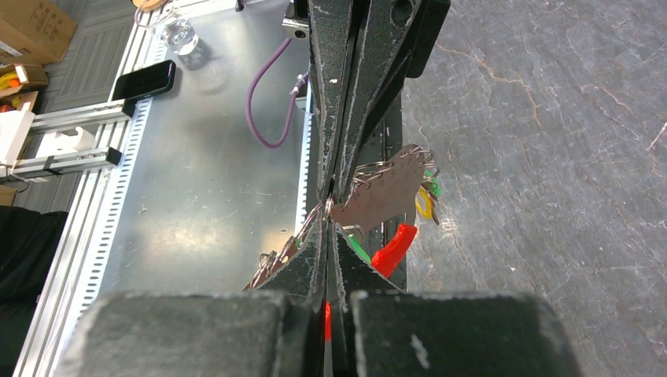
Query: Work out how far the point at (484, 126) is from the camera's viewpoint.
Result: 472mm
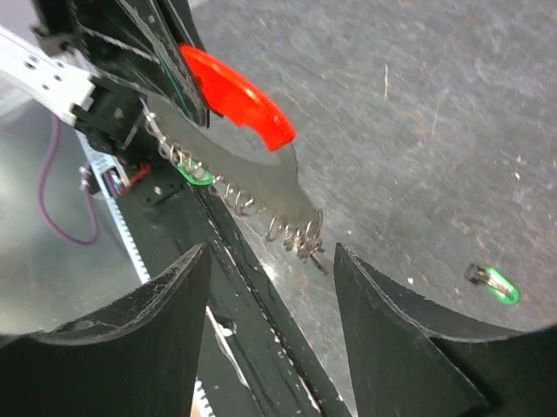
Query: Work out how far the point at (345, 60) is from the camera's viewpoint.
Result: 612mm
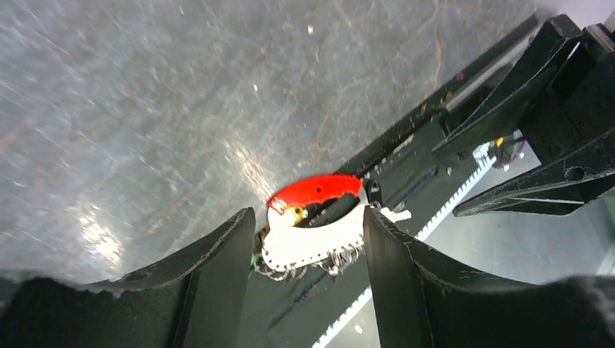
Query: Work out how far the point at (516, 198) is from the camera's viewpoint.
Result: 214mm
